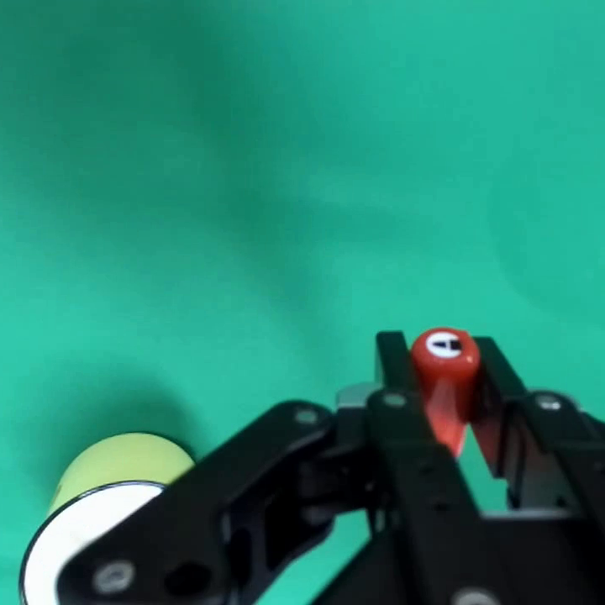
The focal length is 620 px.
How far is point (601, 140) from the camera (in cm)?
43.3
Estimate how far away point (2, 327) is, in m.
0.344
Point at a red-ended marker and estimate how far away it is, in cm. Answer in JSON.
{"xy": [446, 358], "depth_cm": 15.3}
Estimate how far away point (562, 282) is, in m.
0.443
